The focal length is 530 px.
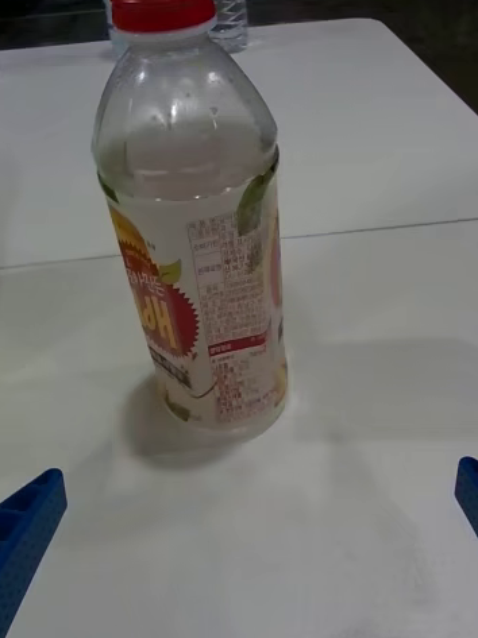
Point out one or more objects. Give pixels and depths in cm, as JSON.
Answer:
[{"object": "bottle", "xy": [191, 205], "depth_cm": 18.1}]

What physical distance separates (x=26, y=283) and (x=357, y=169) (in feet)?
0.975

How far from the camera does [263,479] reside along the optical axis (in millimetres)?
254

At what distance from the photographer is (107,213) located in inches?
17.54

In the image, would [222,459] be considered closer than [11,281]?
Yes

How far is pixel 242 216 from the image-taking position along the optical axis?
0.190 m

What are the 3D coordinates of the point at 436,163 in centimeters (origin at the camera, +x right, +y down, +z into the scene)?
(17.9, -14.1, 47.6)

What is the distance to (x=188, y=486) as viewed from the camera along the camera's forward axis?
0.254 metres

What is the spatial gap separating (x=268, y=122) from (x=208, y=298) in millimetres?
69

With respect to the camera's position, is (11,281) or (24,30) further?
(24,30)

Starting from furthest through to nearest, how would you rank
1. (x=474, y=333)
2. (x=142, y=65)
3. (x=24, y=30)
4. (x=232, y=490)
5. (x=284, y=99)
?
(x=24, y=30)
(x=284, y=99)
(x=474, y=333)
(x=232, y=490)
(x=142, y=65)

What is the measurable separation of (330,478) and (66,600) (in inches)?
4.98

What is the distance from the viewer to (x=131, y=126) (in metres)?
0.174

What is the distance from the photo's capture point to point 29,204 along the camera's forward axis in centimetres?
46.5

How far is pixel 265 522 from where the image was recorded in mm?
238

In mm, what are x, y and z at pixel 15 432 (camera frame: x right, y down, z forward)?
(-120, 61, 287)

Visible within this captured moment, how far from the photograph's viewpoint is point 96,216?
1.453ft

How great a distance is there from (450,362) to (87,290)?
0.242 meters
